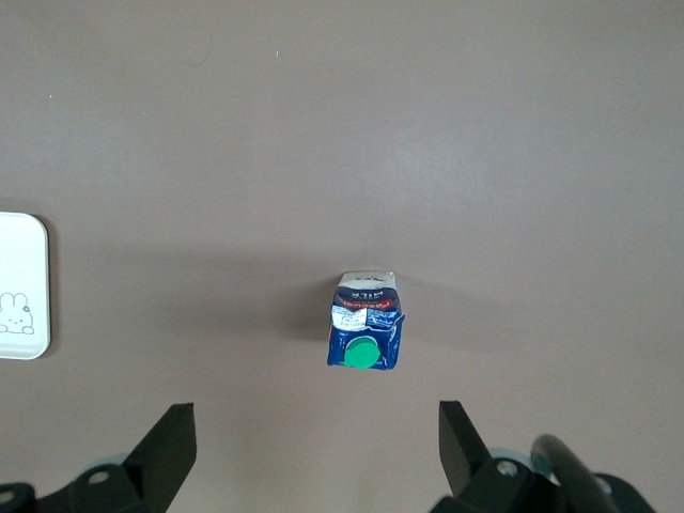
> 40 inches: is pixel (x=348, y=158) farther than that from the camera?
no
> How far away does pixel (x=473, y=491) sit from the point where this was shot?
3.9 inches
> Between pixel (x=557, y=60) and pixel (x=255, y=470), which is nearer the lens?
pixel (x=557, y=60)
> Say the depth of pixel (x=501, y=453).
24.4 inches
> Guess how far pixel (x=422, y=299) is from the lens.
23.6 inches
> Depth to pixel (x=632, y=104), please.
21.7 inches
